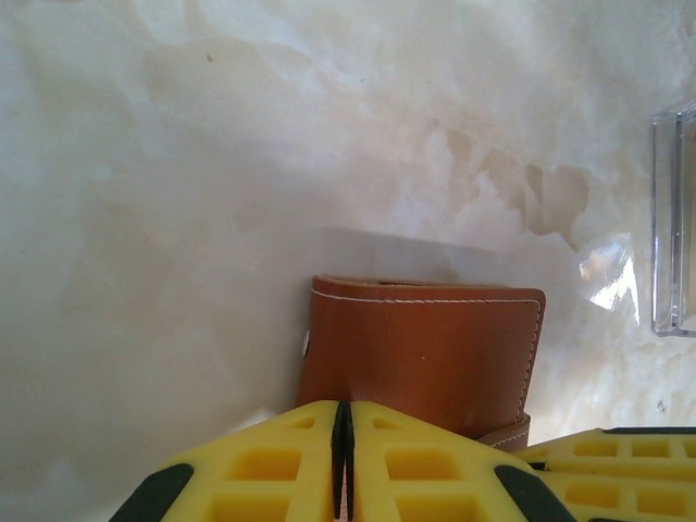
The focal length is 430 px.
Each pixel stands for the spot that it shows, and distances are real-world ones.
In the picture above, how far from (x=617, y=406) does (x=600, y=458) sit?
0.12m

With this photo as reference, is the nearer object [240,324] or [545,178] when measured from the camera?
[240,324]

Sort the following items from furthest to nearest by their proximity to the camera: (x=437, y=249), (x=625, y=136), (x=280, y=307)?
1. (x=625, y=136)
2. (x=437, y=249)
3. (x=280, y=307)

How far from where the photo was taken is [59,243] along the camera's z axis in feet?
0.24

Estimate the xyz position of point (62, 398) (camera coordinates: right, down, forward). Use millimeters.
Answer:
(-50, 24, 76)

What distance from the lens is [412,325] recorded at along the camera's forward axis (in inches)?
3.89

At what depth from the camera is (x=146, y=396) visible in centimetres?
8.4

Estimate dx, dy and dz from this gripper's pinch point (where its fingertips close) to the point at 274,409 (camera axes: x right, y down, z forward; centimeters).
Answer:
(-1.6, 0.0, 0.6)

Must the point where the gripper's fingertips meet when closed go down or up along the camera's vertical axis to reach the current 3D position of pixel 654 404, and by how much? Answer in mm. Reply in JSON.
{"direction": "down", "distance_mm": 40}

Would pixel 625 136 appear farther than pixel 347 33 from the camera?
Yes

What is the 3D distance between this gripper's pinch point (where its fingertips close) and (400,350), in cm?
2.0

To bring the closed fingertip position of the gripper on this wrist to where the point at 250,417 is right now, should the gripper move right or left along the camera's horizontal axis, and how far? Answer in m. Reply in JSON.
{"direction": "left", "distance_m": 0.021}

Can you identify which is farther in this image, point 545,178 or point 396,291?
point 545,178

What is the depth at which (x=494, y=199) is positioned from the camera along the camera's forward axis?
0.13 m

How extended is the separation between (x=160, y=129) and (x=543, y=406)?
162 mm

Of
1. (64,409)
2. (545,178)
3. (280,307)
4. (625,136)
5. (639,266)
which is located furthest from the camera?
(639,266)

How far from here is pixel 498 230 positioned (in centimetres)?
13.3

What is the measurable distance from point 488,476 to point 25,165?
8.6cm

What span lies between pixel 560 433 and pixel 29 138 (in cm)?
19.8

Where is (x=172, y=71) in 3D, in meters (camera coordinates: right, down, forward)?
(-0.031, -0.035, 0.077)

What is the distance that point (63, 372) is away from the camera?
75 mm

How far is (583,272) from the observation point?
0.16 metres

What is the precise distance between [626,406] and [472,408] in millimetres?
140

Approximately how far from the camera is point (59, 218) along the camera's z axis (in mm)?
71

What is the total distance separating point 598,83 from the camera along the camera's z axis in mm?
149

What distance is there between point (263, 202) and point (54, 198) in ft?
0.12

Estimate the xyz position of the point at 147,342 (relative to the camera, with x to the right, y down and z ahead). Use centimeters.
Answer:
(-3.7, 1.5, 8.2)
